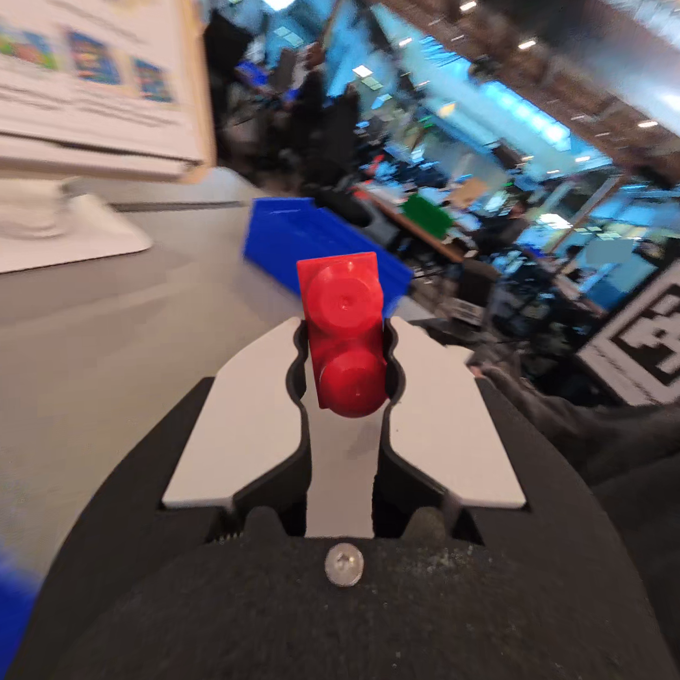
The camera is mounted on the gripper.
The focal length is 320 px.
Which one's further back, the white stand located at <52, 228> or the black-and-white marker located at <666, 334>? black-and-white marker
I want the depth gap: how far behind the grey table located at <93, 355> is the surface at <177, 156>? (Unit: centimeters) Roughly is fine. 9
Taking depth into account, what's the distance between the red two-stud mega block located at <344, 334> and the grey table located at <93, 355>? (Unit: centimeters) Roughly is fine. 30
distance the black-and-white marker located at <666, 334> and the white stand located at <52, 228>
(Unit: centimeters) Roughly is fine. 100
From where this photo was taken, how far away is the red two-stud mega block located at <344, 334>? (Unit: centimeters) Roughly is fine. 11
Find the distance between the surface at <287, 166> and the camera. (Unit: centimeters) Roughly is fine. 367
